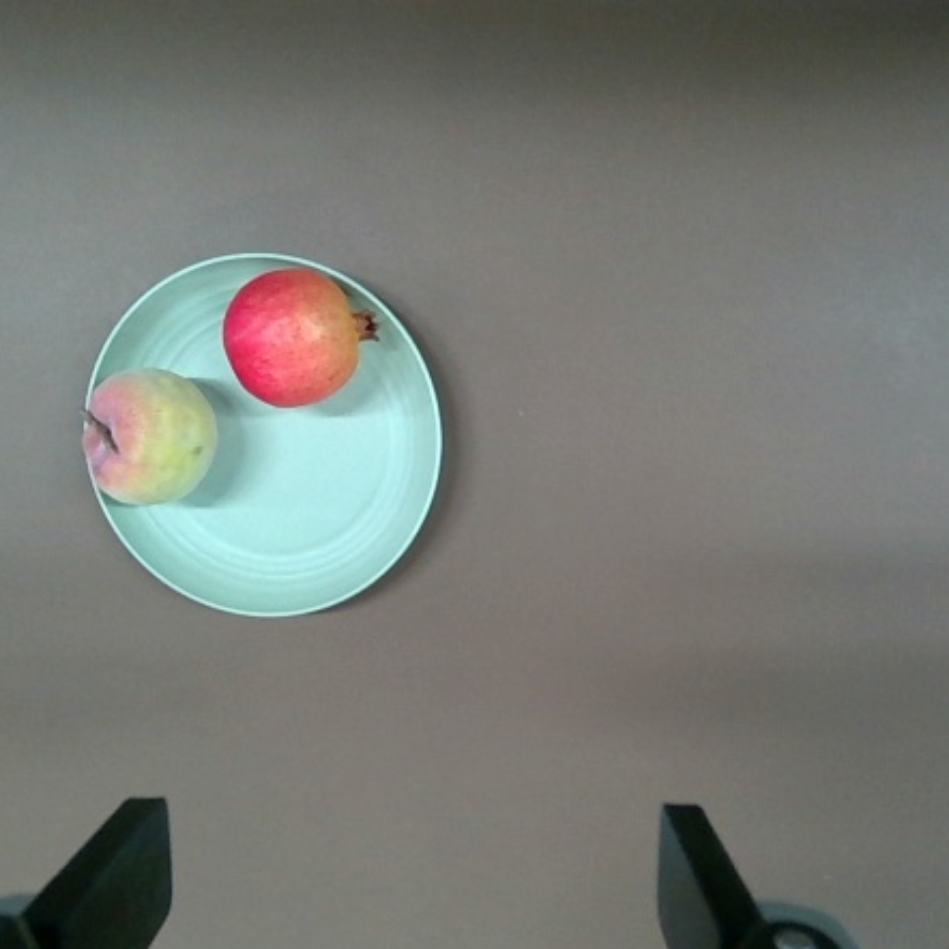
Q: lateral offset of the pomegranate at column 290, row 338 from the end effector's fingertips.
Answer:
left 9.0 centimeters
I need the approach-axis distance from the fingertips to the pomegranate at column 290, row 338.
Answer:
31.4 centimeters
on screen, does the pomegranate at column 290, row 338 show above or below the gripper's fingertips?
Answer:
above
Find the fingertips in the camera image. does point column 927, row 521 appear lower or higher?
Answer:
higher
